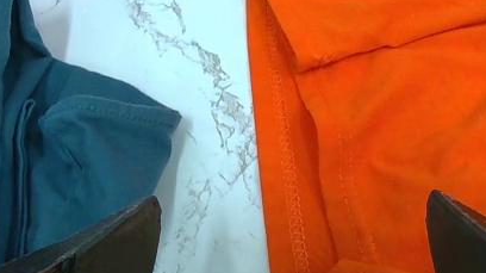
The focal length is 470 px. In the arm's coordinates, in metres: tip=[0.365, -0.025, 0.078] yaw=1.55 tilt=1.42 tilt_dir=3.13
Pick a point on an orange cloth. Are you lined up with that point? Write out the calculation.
Orange cloth: pixel (469, 47)
Where the gripper would land if lowered straight down: (301, 266)
Offset right in the image ~ 0.093 m
Offset up in the image ~ 0.117 m
Image right, in the arm's axes = (cos(yaw), sin(yaw)) = (cos(1.55), sin(1.55)) = (0.021, 1.000)
Image up, in the arm's axes = (-sin(yaw), cos(yaw)) = (-1.000, 0.021)
Move = offset right * image right + offset up * image up = 0.093 * (0.021, 1.000) + 0.117 * (-1.000, 0.021) = (-0.115, 0.095) m
New position = tip + move = (0.365, -0.025) + (-0.115, 0.095) = (0.250, 0.070) m
Length of the move = sqrt((-0.115)**2 + 0.095**2) = 0.149 m
Lined up (within 0.02 m)? 0.149 >= 0.02, so no
